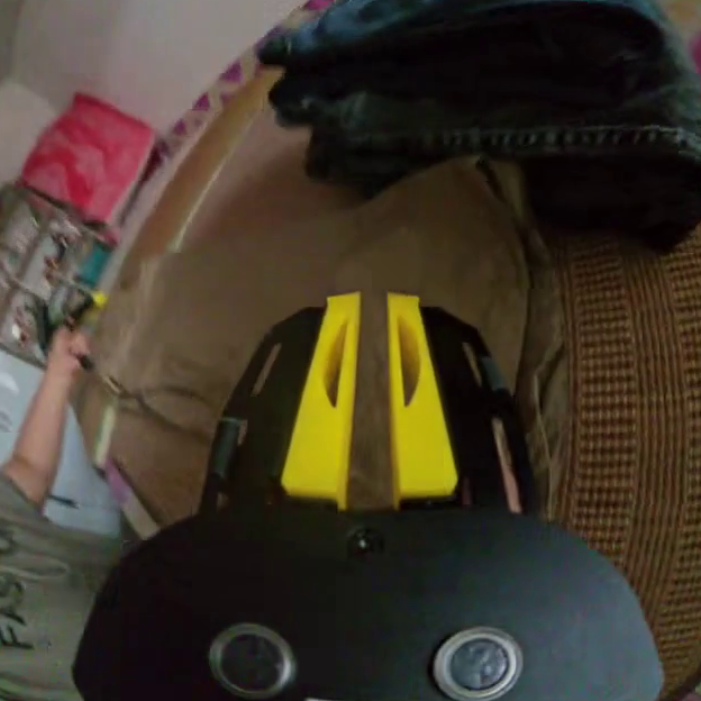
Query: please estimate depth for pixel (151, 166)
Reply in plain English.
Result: Along the camera's viewing axis, pixel (151, 166) is 82.3 in out.
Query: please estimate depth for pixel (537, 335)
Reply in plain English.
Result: Along the camera's viewing axis, pixel (537, 335) is 6.9 in out.
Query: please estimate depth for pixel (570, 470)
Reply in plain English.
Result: Along the camera's viewing axis, pixel (570, 470) is 5.8 in out.
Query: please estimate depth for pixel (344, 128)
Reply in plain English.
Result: Along the camera's viewing axis, pixel (344, 128) is 8.7 in out.
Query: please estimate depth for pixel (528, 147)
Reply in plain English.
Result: Along the camera's viewing axis, pixel (528, 147) is 5.7 in out.
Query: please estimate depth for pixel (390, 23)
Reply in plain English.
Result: Along the camera's viewing axis, pixel (390, 23) is 6.1 in out.
